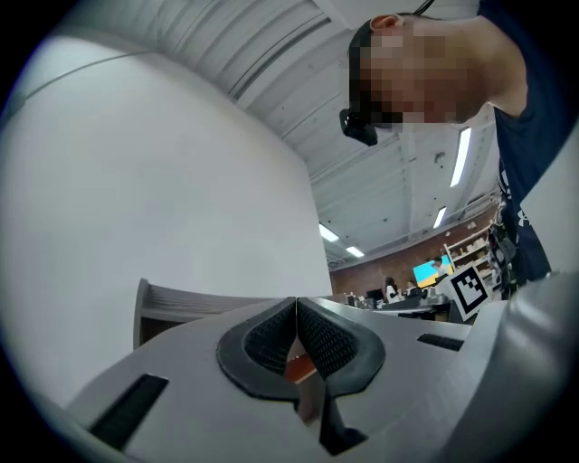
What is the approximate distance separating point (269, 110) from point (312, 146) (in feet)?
2.163

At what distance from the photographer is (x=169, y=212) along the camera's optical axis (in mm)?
330

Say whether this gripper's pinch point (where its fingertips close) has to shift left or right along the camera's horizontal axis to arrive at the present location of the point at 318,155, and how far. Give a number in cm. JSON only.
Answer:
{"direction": "right", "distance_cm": 32.9}

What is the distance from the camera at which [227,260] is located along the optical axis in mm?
430

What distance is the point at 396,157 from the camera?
5.409ft

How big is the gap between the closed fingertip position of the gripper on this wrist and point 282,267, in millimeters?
530

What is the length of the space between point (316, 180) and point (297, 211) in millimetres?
1248

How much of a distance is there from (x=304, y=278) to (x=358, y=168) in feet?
6.199

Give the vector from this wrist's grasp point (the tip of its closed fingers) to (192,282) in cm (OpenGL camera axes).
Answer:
(-28.7, -8.9, -20.7)

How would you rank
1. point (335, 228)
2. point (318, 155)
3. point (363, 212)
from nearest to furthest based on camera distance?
point (318, 155), point (363, 212), point (335, 228)

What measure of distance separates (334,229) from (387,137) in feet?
7.508

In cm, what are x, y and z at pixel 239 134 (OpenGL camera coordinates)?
(-36.5, 66.1, -78.4)

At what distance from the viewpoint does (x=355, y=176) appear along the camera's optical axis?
1984 millimetres

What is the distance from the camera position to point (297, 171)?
4.378 ft

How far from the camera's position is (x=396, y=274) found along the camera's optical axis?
400.5cm

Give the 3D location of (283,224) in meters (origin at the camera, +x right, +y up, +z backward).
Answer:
(-0.053, 0.037, -0.770)

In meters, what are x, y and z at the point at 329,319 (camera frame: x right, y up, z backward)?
(0.021, -0.052, -0.070)

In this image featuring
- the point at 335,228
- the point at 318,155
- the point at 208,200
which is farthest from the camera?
the point at 335,228

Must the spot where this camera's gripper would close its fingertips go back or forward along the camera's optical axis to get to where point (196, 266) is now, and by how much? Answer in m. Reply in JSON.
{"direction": "forward", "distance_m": 0.235}

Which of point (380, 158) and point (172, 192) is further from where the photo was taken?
point (380, 158)

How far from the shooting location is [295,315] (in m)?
0.102

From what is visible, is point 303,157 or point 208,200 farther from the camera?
point 303,157

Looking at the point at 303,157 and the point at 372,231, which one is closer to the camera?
the point at 303,157

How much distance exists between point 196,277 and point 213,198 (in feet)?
0.965

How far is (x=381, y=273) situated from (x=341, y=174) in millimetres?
4151

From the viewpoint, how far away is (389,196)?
2.417 m

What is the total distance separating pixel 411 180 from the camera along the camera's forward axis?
2.017m
